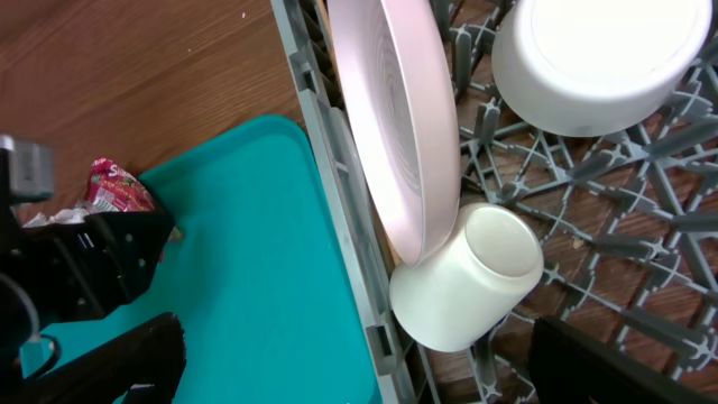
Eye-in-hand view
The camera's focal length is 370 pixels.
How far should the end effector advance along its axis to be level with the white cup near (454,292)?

0.09 m

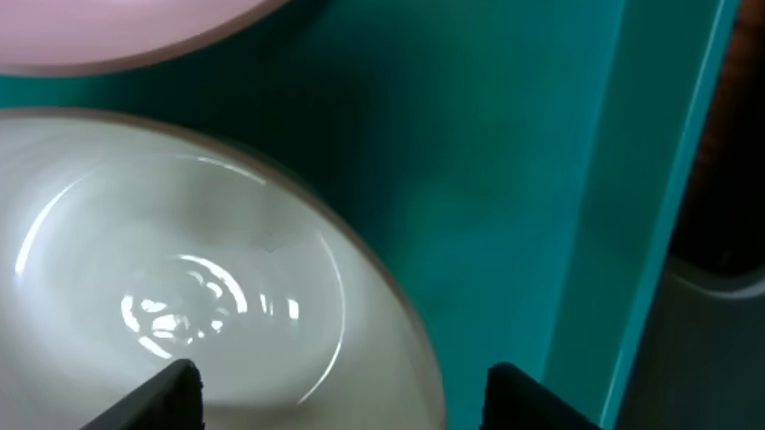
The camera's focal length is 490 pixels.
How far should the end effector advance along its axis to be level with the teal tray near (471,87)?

0.05 m

